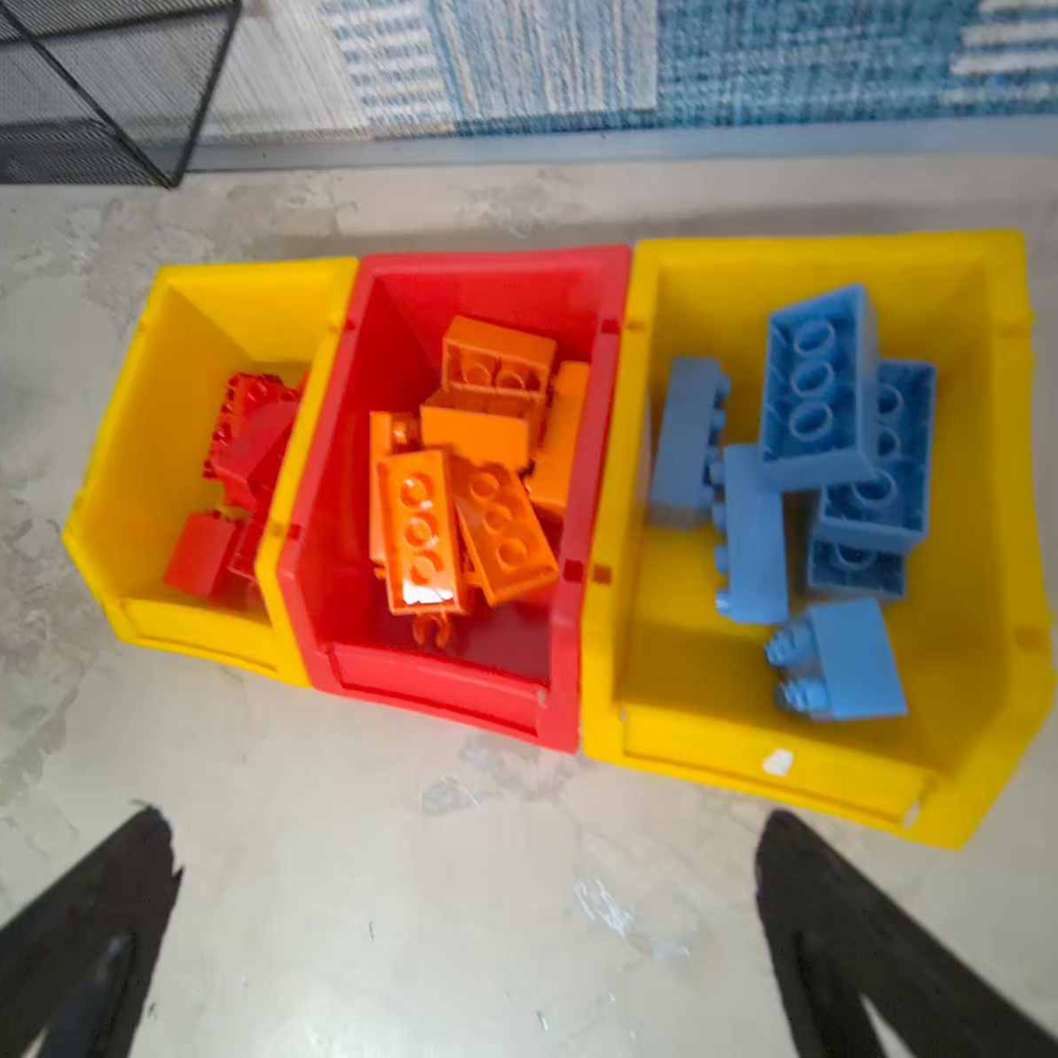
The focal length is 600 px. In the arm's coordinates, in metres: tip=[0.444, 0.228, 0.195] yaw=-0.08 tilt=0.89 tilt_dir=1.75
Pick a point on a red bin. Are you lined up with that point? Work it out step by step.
Red bin: pixel (454, 703)
Where the gripper would land if it went straight down: (594, 813)
Error right in the picture ≈ -0.051 m
Error up in the picture ≈ 0.040 m
Picture right, in the arm's axes = (cos(yaw), sin(yaw)) = (cos(-0.08), sin(-0.08)) = (0.997, -0.080)
Picture up, in the arm's axes = (-sin(yaw), cos(yaw)) = (0.080, 0.997)
Move = error right × picture right + error up × picture up = -0.051 × (0.997, -0.080) + 0.040 × (0.080, 0.997) = (-0.048, 0.044) m
Target = tip + move = (0.444, 0.228) + (-0.048, 0.044) = (0.396, 0.272) m
Distance to move = √((-0.048)² + 0.044²) = 0.065 m
Lined up (within 0.02 m)? 0.065 ≥ 0.02, so no
